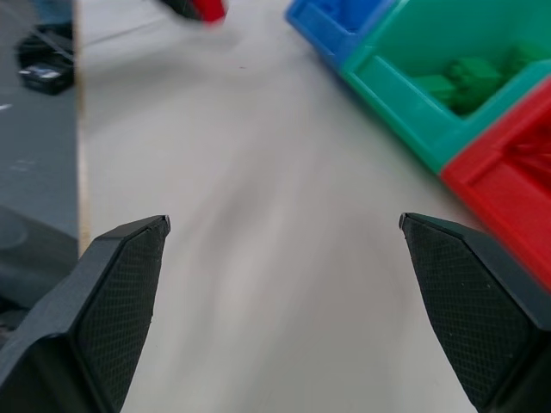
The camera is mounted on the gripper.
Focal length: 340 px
| farthest of the spot at <399, 100> and the spot at <220, 279> | the spot at <399, 100> |
| the spot at <231, 161> range from camera | 22.8 cm |
| the spot at <451, 357> distance from viewpoint | 7.6 cm |
| the spot at <465, 144> camera depth | 18.0 cm |
| estimated depth of the spot at <507, 234> | 16.0 cm |
| 3D distance between the spot at <220, 279> and the spot at <363, 64> | 17.9 cm |
| the spot at <363, 64> distance from lens | 24.1 cm |
